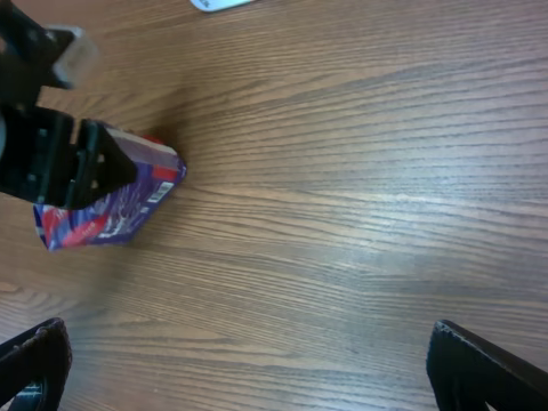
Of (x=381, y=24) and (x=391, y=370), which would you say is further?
(x=381, y=24)

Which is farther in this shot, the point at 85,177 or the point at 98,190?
the point at 98,190

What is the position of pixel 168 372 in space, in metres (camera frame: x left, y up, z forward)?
(0.124, -0.196, 0.425)

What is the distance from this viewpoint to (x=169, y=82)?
0.45 metres

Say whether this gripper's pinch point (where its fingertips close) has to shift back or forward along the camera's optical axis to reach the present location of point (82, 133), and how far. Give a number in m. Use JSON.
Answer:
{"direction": "forward", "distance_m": 0.167}

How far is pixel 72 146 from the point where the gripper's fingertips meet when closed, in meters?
0.23

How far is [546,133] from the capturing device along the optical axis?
1.017ft

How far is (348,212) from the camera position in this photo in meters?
0.36

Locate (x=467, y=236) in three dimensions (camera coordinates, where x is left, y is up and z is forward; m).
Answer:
(-0.163, -0.027, 0.325)

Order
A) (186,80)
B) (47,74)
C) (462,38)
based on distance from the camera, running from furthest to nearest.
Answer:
(186,80) → (462,38) → (47,74)

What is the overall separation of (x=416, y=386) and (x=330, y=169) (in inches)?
8.21

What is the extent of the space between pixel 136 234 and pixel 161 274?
0.06 meters

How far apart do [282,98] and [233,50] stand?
0.293ft

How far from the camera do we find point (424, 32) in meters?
0.35

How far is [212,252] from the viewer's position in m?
0.41

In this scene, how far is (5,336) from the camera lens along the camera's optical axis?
0.54 m

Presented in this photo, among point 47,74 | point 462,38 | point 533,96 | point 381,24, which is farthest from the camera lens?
point 381,24

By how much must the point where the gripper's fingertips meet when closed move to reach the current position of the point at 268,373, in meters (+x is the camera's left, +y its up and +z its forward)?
(-0.002, -0.138, 0.285)

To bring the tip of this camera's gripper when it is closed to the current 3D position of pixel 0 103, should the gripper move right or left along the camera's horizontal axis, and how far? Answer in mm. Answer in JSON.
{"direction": "left", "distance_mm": 174}

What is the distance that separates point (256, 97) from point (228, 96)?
3.5cm

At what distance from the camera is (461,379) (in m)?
0.08

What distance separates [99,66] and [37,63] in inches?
11.46

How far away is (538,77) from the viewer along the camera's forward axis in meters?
0.32

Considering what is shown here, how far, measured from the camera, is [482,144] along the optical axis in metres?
0.33

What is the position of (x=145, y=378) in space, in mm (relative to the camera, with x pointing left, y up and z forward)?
(155, -209, 436)

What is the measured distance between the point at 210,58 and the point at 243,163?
0.14 m

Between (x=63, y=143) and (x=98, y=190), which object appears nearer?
(x=63, y=143)
